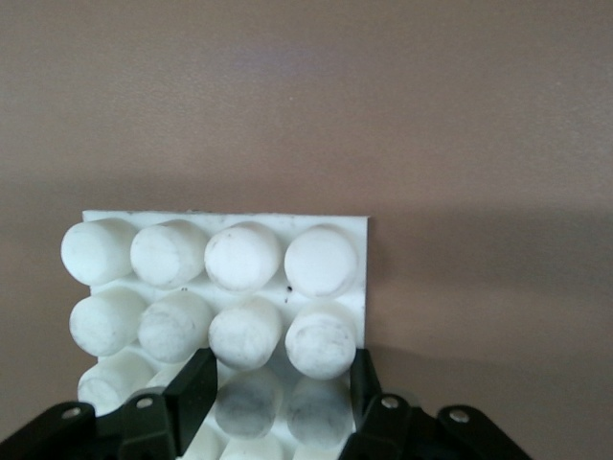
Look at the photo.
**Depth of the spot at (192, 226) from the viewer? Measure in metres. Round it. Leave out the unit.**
0.16

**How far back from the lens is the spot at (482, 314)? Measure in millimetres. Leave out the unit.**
150

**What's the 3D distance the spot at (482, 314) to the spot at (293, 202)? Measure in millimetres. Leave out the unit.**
90

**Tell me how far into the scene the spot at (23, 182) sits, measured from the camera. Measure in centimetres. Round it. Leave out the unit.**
17

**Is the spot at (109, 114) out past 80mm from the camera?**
yes

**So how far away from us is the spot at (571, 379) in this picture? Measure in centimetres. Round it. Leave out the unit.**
15

